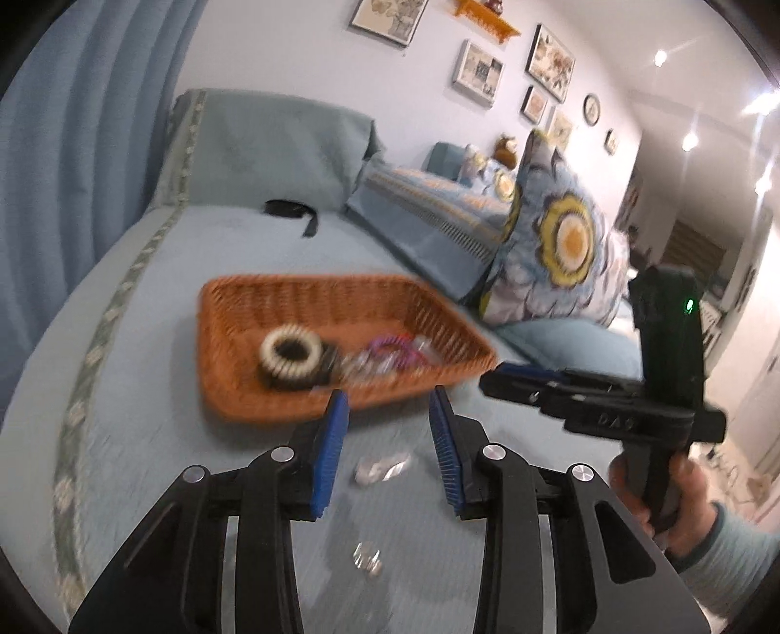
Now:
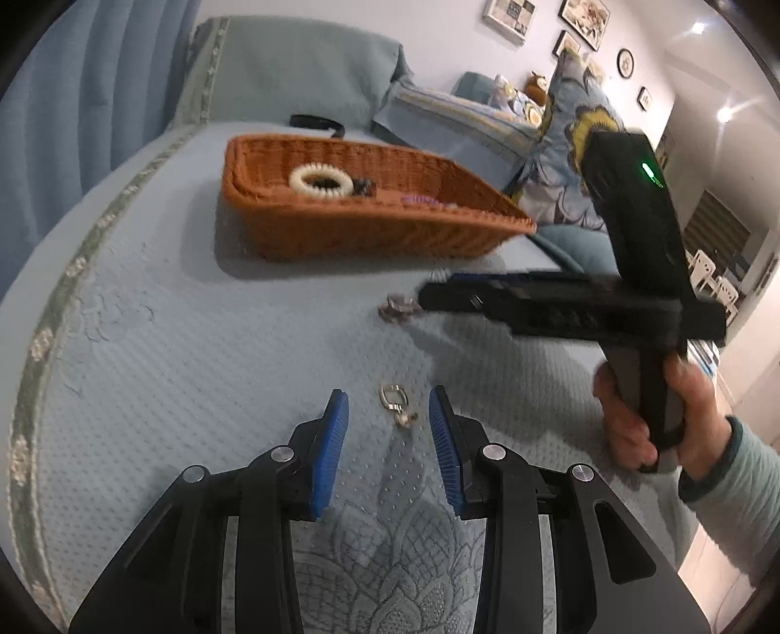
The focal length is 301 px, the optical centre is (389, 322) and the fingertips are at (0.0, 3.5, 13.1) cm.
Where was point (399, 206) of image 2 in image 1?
[364, 382]
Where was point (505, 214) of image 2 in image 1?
[468, 351]
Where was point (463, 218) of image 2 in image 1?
[423, 386]
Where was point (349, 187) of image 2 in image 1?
[318, 356]
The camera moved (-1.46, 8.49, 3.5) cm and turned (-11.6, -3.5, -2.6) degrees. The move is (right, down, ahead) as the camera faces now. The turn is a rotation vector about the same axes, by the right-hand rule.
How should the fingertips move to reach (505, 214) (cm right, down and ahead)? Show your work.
Match in image 1: (468, 351)
Lens distortion: too large to triangulate
Depth ≈ 30.4 cm
Right of the camera ≈ 13.0 cm
Down from the camera ≈ -12.1 cm
From the fingertips = (right, down, depth) - fingertips = (13.0, -12.1, 30.4) - (0.0, 3.5, 13.1) = (13.0, -15.6, 17.3) cm
Between the fingers? no
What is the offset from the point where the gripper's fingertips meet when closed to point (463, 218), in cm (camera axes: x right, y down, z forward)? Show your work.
Match in image 1: (423, 386)
Lens distortion: too large to triangulate
Depth ≈ 21.7 cm
Right of the camera ≈ 5.7 cm
Down from the camera ≈ -8.0 cm
From the fingertips = (right, down, depth) - fingertips = (5.7, -8.0, 21.7) - (0.0, 3.5, 13.1) = (5.7, -11.5, 8.6) cm
Between the fingers? no
